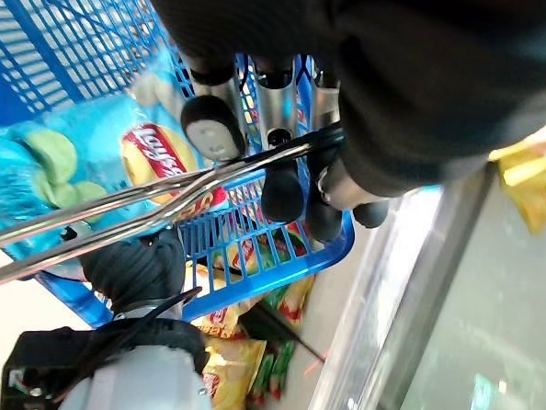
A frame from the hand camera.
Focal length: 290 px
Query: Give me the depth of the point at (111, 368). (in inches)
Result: 7.9
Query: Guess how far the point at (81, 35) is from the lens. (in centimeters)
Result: 33.4
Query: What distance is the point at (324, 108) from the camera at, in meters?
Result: 0.128
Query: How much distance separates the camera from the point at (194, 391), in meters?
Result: 0.204
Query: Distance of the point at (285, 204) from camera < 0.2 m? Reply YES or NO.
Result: YES
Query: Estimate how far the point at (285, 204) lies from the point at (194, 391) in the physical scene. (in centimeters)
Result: 16.8
